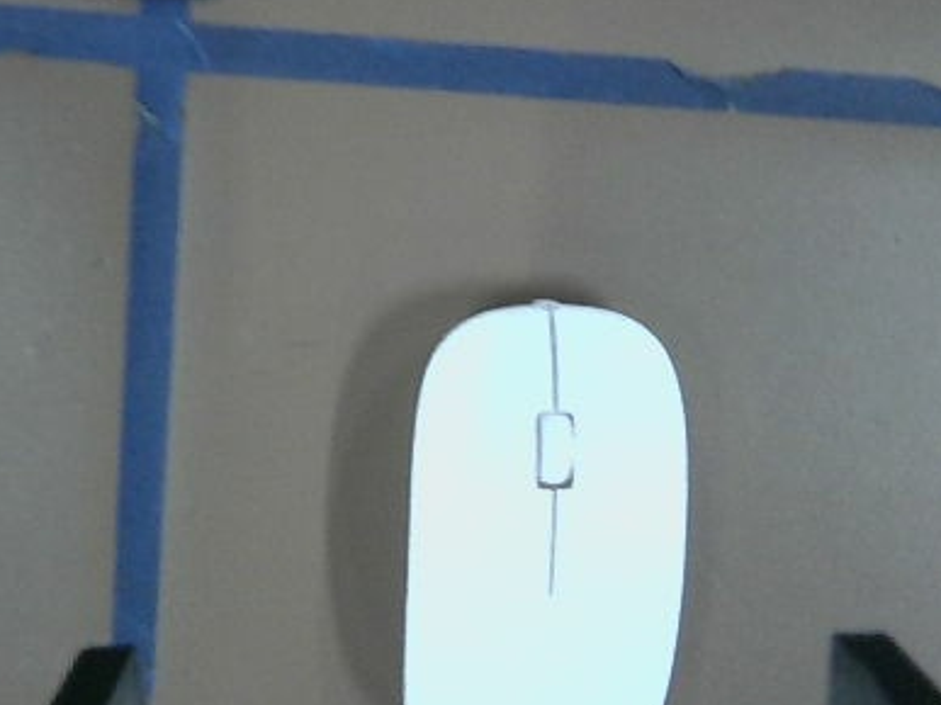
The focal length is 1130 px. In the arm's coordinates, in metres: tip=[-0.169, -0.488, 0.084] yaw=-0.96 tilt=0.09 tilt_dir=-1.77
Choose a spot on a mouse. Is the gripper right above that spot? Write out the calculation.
Mouse: at (548, 446)
Spot straight below the gripper: (430, 483)
Offset right in the image: about 0.023 m
Offset up in the image: about 0.007 m
Image right, in the arm's axes = (cos(yaw), sin(yaw)) = (cos(-0.96), sin(-0.96)) = (0.574, -0.819)
Image up, in the arm's axes = (-sin(yaw), cos(yaw)) = (0.819, 0.574)
Move = offset right * image right + offset up * image up = 0.023 * (0.574, -0.819) + 0.007 * (0.819, 0.574) = (0.019, -0.015) m
Goal = tip + move = (-0.169, -0.488) + (0.019, -0.015) = (-0.150, -0.503) m
Length of the move = sqrt(0.019^2 + (-0.015)^2) = 0.024 m
Lined up (within 0.02 m)? 0.024 >= 0.02, so no
